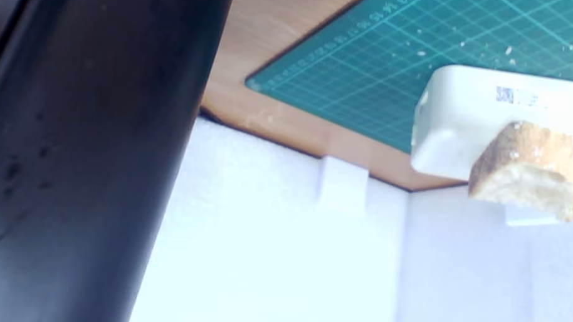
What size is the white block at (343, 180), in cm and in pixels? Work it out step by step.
Real size: about 7.4 cm
Endpoints: (340, 212), (345, 162)
Size in the image = sqrt((345 - 340)^2 + (212 - 162)^2) = 50 px
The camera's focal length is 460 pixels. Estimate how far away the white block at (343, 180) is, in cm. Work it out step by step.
Distance = focal length * real size / size in the image = 460 * 7.4 / 50 = 68.1 cm
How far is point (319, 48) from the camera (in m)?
0.400
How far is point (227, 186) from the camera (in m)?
0.598
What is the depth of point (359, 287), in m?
0.673
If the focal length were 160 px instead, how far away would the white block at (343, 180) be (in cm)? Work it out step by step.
Distance = focal length * real size / size in the image = 160 * 7.4 / 50 = 23.7 cm
